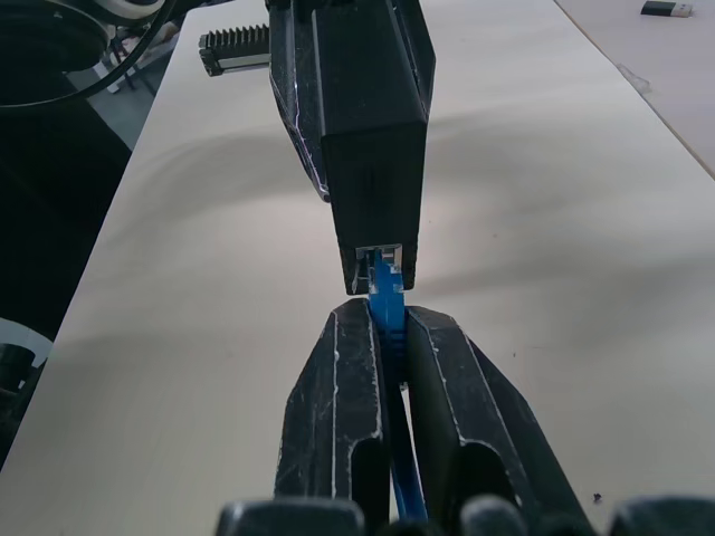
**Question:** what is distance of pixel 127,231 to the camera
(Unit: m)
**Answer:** 0.295m.

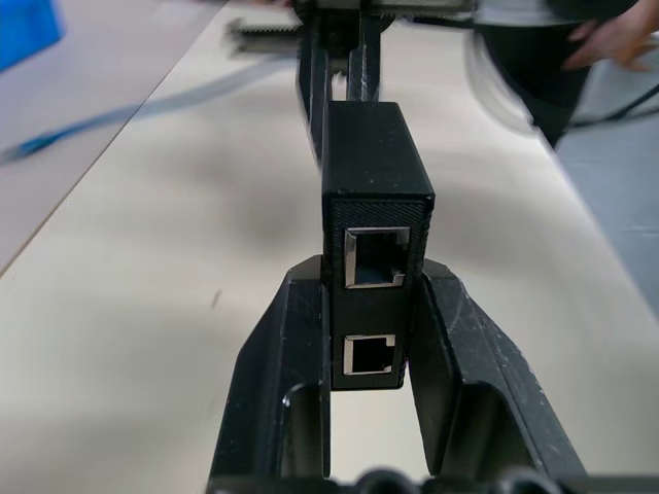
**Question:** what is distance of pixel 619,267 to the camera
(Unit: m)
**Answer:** 0.275m.

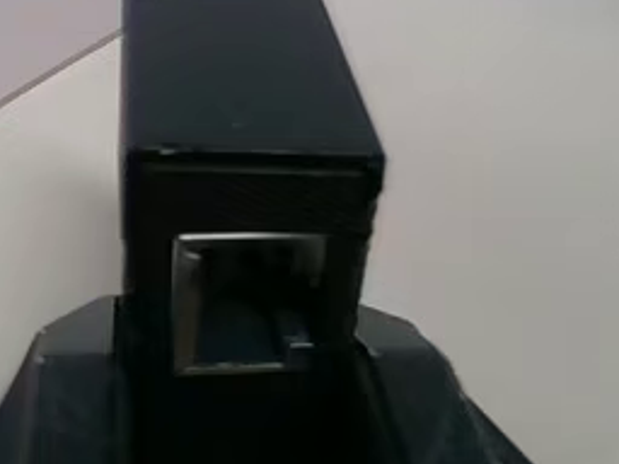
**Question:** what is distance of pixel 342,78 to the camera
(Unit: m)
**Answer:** 0.083m.

